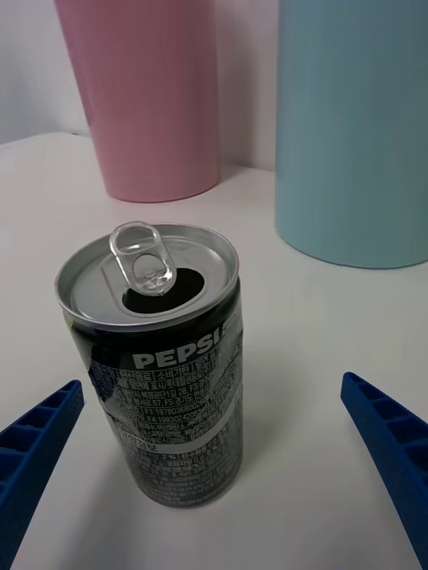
How much distance separates the camera from the surface at (382, 290)?
[1] 0.125 m
[2] 0.249 m
[3] 0.496 m
[4] 0.988 m
[2] 0.249 m

Camera distance of the surface at (385, 470)?
[1] 0.057 m
[2] 0.103 m
[2] 0.103 m

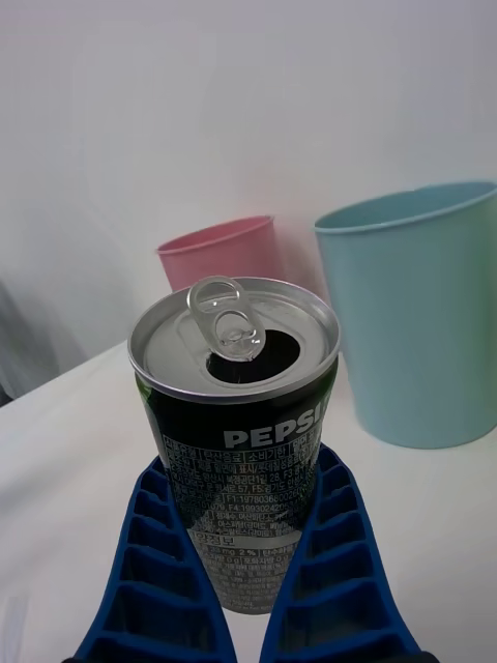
How much distance separates the camera from the surface at (214, 55)?
[1] 0.528 m
[2] 0.245 m
[3] 1.136 m
[1] 0.528 m

Camera distance of the surface at (420, 168)?
[1] 0.621 m
[2] 0.427 m
[3] 0.294 m
[4] 0.902 m
[2] 0.427 m

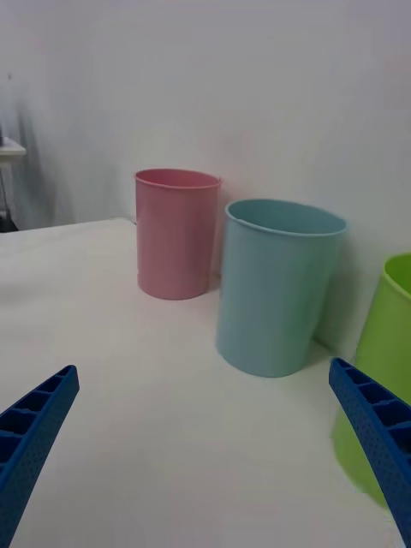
How much distance separates the camera from the surface at (149, 197)?
[1] 0.335 m
[2] 0.579 m
[3] 1.734 m
[4] 1.002 m
[2] 0.579 m

Camera distance of the surface at (175, 88)?
[1] 0.350 m
[2] 0.723 m
[3] 1.493 m
[2] 0.723 m

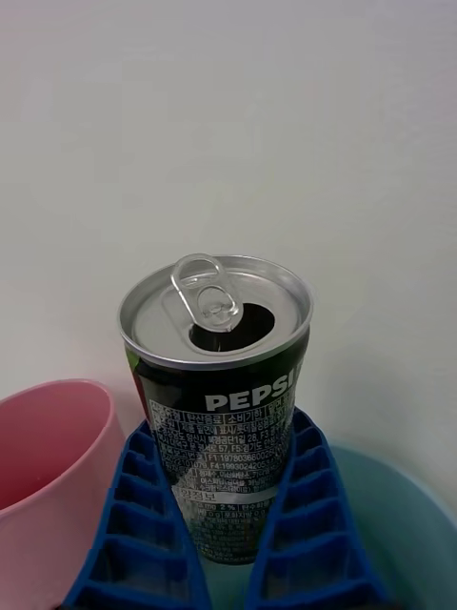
How much distance separates the camera from the surface at (24, 183)?
[1] 1.224 m
[2] 0.496 m
[3] 0.316 m
[4] 0.779 m
[3] 0.316 m

Camera distance of the surface at (80, 92)?
[1] 1.332 m
[2] 0.427 m
[3] 0.754 m
[4] 0.242 m
[4] 0.242 m

